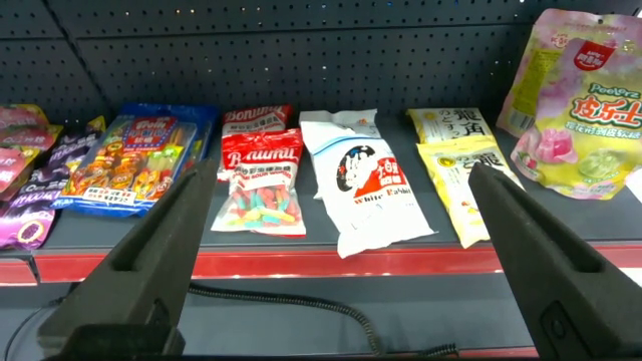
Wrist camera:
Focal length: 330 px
Operator: Please give distance of the surface at [217, 103] from the surface at [525, 220]. (Unit: cm) Leave out the unit.
Robot: 50.8
Operator: Determine whether the surface at [513, 153] is positioned at a distance of less than 23 cm from the camera.
Robot: No
Operator: More than 30 cm between the camera and the surface at [568, 107]?
Robot: Yes
